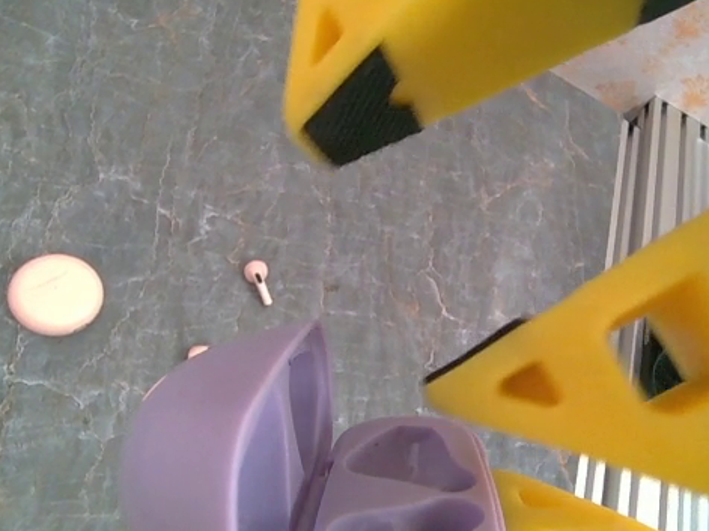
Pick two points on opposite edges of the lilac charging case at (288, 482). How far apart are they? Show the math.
Actual size ≈ 4.0 cm
Edge pixels: (121, 482), (491, 482)
Apparent size = 491 - 121 = 370 px
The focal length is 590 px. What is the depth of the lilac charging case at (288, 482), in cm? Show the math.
Distance = focal length * actual size / apparent size = 590 * 4.0 / 370 = 6.4 cm
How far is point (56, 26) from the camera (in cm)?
43.4
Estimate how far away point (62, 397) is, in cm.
34.0
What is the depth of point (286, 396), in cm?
7.0
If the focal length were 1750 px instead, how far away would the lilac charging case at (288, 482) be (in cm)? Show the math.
Distance = focal length * actual size / apparent size = 1750 * 4.0 / 370 = 18.9 cm
